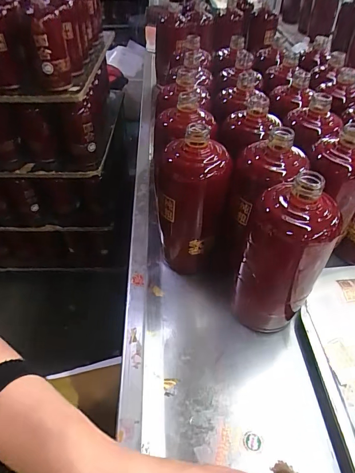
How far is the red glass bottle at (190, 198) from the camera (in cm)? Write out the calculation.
Opposite edges: (203, 123), (173, 271)
True size ≈ 18.5 cm
Apparent size = sqrt((203 - 173)^2 + (271 - 123)^2) = 151 px
Focal length ≈ 340 px
Distance = focal length * true size / apparent size = 340 * 18.5 / 151 = 41.7 cm
